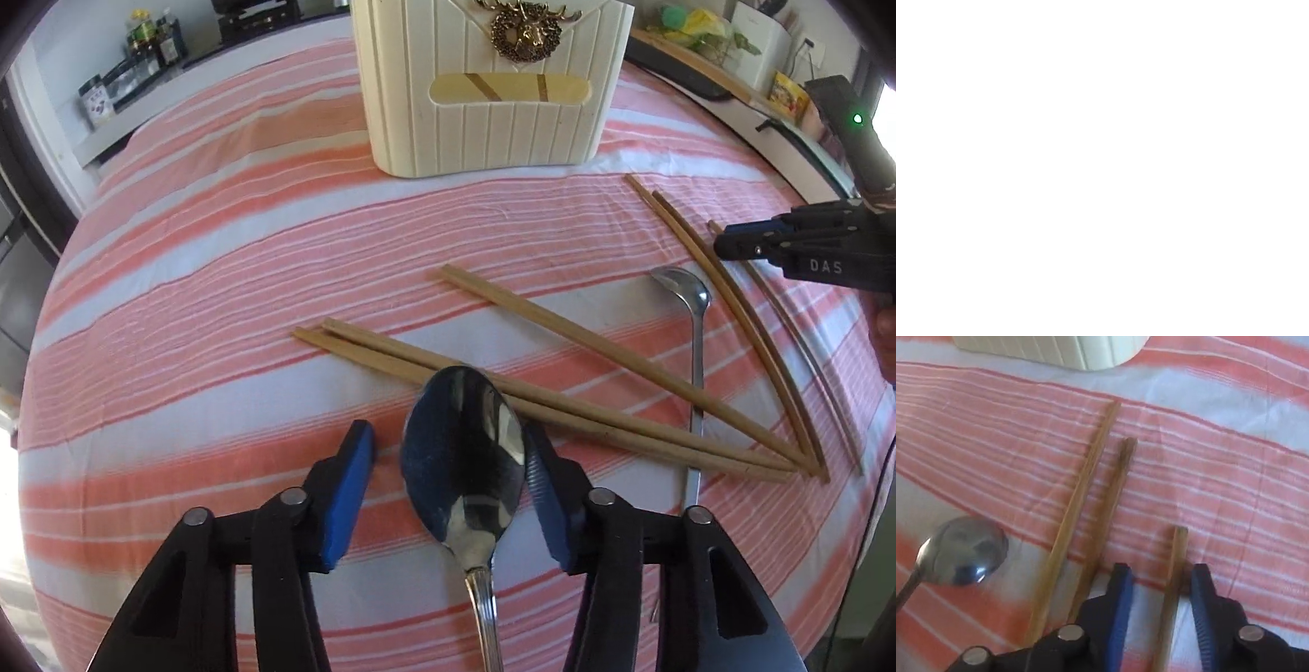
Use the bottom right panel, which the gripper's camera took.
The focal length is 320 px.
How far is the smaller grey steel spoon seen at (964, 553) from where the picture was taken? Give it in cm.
12.9 cm
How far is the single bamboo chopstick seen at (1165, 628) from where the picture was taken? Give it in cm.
11.5 cm
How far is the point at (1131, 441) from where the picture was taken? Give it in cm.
14.6 cm
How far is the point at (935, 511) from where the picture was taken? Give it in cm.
15.5 cm
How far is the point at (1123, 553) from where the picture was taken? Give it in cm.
12.9 cm
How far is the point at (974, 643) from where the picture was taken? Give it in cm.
12.7 cm
